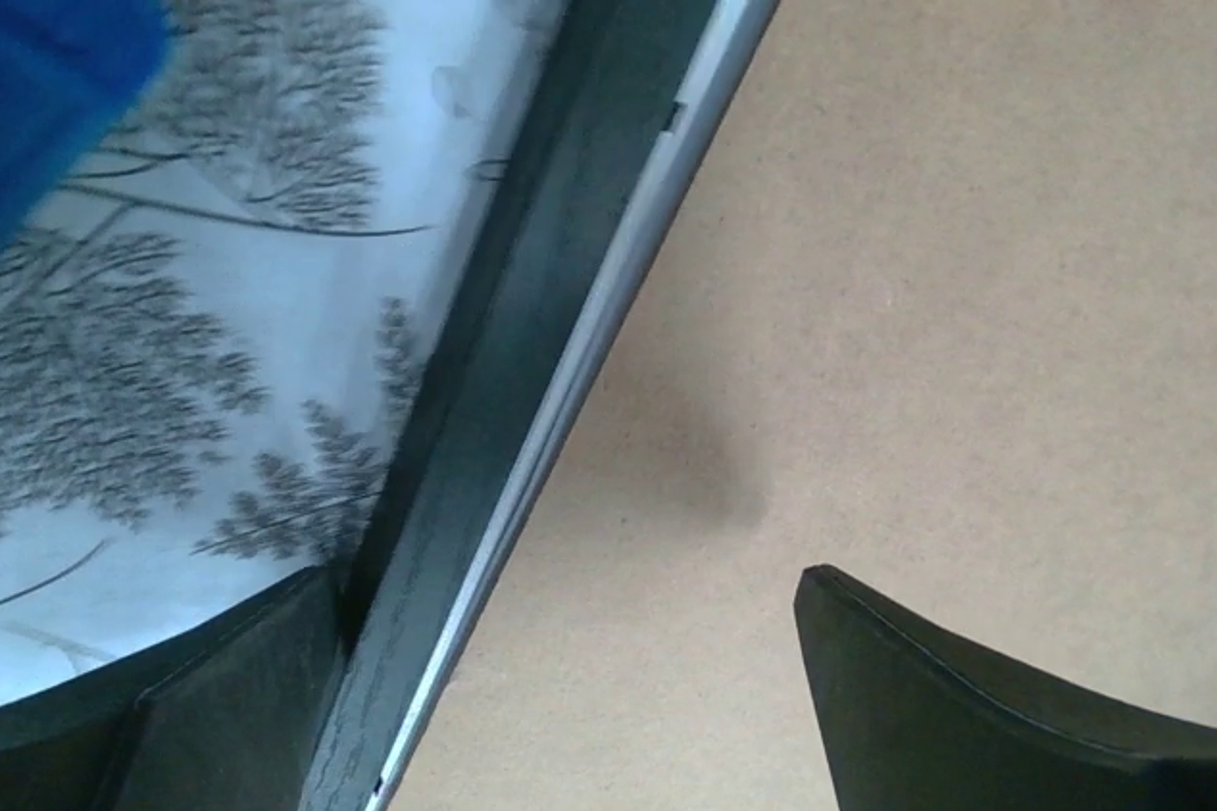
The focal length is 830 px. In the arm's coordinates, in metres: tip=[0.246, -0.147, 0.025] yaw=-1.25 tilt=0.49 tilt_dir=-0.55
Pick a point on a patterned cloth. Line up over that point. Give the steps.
Patterned cloth: at (62, 475)
Going straight down, the gripper lands at: (551, 539)
Gap right in the image ≈ -0.076 m
Gap up in the image ≈ 0.027 m
Image right, in the arm's axes = (cos(yaw), sin(yaw)) = (cos(-1.25), sin(-1.25)) = (0.315, -0.949)
Image up, in the arm's axes = (-sin(yaw), cos(yaw)) = (0.949, 0.315)
Move = gap right × image right + gap up × image up = -0.076 × (0.315, -0.949) + 0.027 × (0.949, 0.315) = (0.002, 0.081) m
Target = tip + move = (0.246, -0.147) + (0.002, 0.081) = (0.248, -0.066) m
Length of the move = √(0.002² + 0.081²) = 0.081 m
Lined up before moving (within 0.02 m)? 0.081 ≥ 0.02, so no
